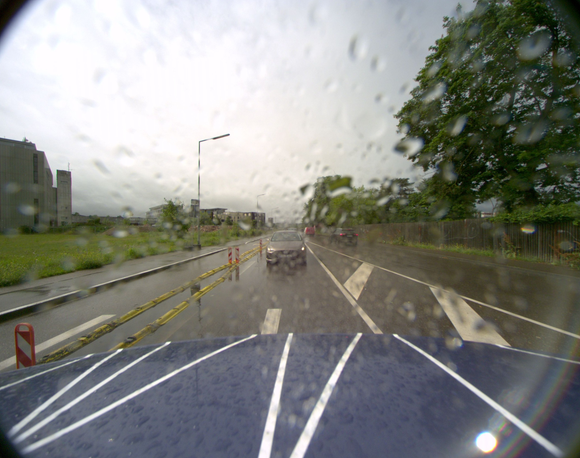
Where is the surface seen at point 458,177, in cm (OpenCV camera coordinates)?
(1529, -463, 1847)

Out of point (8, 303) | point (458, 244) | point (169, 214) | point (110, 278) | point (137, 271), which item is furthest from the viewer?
point (169, 214)

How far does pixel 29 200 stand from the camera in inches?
2249

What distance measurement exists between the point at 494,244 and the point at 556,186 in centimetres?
1357

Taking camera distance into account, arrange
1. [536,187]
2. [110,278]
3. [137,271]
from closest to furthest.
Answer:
[110,278], [137,271], [536,187]

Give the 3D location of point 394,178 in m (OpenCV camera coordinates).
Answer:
(39.65, -18.98, 77.29)

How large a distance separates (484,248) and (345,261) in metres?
8.31

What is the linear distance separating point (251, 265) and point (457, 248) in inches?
498

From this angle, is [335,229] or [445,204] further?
[445,204]

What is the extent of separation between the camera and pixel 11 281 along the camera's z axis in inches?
213

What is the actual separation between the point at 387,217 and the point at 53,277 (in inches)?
3095

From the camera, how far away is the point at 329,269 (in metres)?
8.02

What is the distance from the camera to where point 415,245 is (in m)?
16.5

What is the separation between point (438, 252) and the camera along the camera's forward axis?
1343cm

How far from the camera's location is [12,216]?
55094mm

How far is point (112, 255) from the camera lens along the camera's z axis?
11533 millimetres

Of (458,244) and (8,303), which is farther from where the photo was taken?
(458,244)

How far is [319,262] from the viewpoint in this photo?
32.2 feet

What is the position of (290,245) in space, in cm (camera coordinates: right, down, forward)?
(2, 73, 903)

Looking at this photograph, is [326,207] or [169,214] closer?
[169,214]

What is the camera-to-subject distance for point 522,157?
1331 cm

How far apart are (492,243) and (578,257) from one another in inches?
128

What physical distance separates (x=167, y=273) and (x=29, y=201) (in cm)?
8379
